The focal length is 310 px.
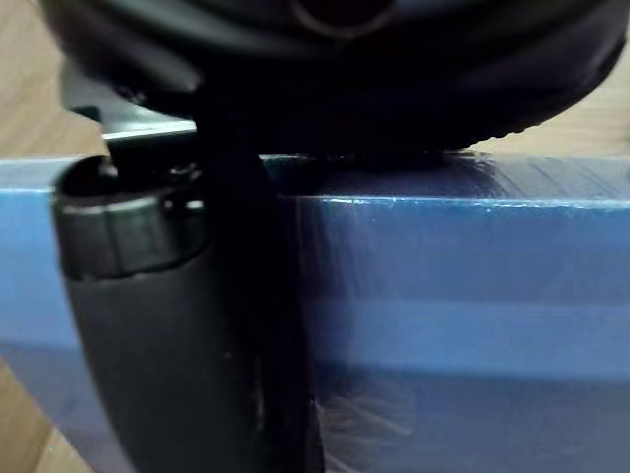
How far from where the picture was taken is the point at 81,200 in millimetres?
45

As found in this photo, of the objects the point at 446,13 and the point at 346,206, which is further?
the point at 346,206

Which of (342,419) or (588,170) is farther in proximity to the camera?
(342,419)

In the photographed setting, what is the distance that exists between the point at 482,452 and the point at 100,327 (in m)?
0.10

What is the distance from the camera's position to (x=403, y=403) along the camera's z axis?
8.1 centimetres

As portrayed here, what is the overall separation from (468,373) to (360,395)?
28mm

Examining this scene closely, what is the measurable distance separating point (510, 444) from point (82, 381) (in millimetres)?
128

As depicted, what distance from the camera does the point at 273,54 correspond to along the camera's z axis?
0.143 ft

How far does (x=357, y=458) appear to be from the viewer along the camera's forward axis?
0.306 ft

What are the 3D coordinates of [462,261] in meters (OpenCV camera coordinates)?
(0.031, 0.005, 0.063)

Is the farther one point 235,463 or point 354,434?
point 354,434

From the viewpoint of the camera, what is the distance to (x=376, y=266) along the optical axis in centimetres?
6.6

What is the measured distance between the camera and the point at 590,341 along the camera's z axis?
0.07 m

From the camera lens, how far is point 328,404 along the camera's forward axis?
3.32 inches

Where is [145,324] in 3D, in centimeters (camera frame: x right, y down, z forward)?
(-2.7, 1.4, 4.9)

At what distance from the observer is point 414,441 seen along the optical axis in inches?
3.43

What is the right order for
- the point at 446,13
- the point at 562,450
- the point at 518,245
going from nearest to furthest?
1. the point at 446,13
2. the point at 518,245
3. the point at 562,450

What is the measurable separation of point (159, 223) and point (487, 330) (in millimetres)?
70

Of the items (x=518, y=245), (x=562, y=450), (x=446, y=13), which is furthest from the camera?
(x=562, y=450)

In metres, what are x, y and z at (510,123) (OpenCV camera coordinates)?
(0.039, -0.023, 0.061)

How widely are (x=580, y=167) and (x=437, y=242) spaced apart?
0.04m

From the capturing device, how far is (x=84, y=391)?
0.10m
